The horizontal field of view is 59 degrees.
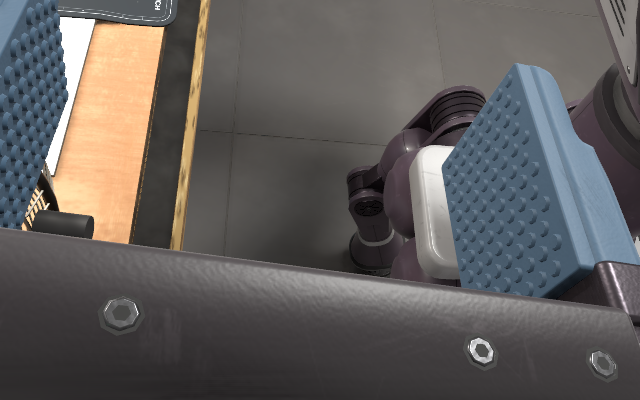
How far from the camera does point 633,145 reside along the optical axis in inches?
21.65

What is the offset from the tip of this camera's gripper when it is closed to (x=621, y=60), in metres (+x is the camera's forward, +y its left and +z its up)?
(0.276, -0.224, 0.073)

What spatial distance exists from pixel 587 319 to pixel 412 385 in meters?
0.030

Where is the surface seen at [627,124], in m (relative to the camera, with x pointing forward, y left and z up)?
(0.558, -0.305, 0.075)

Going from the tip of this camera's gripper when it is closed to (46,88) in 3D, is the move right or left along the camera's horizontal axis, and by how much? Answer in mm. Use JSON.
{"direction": "left", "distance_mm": 47}

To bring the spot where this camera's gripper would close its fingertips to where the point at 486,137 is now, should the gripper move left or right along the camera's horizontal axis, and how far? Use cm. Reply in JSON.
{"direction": "right", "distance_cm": 4.7}

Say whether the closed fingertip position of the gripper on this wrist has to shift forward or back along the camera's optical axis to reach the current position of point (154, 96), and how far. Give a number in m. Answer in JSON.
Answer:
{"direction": "forward", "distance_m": 0.444}

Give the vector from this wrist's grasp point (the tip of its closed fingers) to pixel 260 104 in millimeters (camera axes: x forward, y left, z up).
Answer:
(1389, 152, 230)

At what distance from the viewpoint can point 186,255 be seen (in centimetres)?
6.7

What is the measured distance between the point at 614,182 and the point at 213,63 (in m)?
1.197

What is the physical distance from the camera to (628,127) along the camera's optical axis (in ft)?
1.829

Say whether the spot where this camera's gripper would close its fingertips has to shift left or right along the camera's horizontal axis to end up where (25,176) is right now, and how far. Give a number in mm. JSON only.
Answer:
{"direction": "left", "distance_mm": 47}

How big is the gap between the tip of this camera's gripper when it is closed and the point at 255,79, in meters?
1.469

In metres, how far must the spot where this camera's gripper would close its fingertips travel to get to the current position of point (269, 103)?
1.420

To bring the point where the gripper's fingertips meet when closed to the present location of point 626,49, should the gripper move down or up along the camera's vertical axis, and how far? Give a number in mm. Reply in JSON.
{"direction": "up", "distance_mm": 75}

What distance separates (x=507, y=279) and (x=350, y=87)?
4.990 ft

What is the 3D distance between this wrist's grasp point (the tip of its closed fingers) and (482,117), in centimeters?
4.8

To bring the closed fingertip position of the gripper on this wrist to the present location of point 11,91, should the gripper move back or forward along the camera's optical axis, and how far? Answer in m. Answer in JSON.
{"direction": "back", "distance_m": 0.036}

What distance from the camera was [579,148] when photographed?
11.1cm

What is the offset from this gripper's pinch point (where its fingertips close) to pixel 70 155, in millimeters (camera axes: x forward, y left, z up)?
(392, 222, 14)
